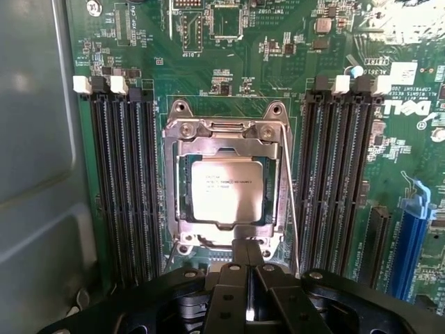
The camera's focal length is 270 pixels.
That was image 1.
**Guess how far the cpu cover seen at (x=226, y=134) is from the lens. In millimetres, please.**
156

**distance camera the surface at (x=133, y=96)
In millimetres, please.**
140

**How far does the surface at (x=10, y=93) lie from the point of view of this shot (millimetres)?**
119

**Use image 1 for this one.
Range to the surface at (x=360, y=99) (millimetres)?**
138

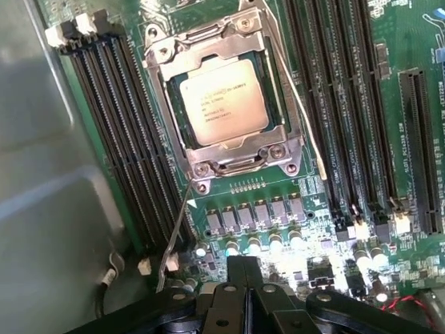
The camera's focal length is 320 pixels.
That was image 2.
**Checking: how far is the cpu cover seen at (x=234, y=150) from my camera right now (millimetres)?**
180

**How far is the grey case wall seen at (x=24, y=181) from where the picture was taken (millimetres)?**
150

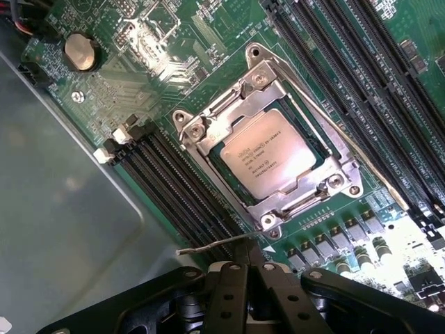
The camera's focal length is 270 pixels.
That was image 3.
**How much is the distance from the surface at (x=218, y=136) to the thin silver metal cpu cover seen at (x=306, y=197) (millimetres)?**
62

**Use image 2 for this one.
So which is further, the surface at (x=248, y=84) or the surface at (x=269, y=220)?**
surface at (x=269, y=220)

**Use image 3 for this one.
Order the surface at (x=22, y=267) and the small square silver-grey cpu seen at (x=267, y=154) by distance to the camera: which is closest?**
surface at (x=22, y=267)

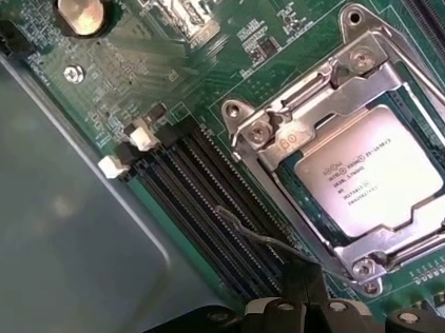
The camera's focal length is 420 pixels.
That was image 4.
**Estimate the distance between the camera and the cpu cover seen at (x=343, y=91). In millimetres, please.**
139

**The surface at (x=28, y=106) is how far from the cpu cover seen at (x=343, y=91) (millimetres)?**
126

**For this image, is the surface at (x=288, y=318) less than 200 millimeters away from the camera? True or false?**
true

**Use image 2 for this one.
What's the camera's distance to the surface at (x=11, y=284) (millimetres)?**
133

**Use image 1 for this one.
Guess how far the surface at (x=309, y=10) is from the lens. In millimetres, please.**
141

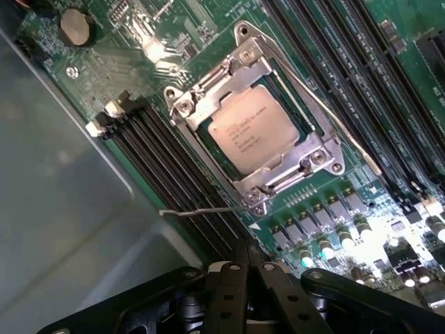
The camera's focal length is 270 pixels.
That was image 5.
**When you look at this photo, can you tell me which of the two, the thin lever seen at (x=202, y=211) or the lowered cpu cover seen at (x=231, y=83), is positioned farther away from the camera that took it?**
thin lever

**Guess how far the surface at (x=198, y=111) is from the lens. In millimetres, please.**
161

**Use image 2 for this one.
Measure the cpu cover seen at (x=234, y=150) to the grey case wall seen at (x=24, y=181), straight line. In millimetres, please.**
108

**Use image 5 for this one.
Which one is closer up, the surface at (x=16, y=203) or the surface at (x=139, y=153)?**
surface at (x=16, y=203)

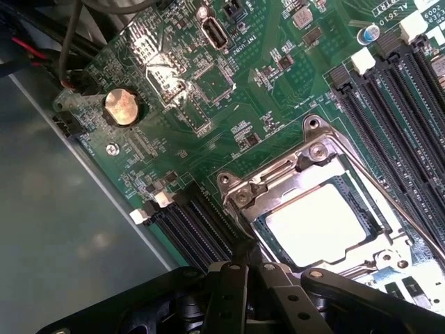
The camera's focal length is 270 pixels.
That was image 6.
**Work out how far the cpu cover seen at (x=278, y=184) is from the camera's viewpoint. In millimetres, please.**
143

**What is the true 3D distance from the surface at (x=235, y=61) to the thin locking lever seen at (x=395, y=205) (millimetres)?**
99

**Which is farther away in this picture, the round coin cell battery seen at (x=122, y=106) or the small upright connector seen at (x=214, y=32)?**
round coin cell battery

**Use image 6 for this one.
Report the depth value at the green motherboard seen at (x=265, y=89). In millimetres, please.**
136

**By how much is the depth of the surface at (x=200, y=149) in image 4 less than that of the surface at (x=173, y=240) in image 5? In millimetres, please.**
34

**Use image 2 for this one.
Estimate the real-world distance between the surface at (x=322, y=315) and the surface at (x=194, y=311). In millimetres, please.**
40

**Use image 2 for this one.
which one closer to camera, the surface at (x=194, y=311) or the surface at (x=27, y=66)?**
surface at (x=194, y=311)

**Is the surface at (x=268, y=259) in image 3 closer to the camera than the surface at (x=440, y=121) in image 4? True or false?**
false

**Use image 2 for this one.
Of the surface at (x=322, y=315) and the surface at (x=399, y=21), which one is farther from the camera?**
surface at (x=399, y=21)

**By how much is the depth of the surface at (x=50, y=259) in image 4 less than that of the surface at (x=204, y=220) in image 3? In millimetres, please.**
35

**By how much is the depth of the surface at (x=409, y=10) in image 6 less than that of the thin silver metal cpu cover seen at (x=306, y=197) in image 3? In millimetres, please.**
43

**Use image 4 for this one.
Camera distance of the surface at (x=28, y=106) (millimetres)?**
177

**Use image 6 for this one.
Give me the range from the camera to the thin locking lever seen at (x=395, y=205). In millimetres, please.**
119

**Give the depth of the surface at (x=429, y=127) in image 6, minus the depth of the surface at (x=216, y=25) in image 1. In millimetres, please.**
-23

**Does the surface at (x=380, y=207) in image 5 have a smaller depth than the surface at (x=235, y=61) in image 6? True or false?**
false

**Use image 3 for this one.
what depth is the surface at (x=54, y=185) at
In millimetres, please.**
149

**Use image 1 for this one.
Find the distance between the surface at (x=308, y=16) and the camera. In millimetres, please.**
142

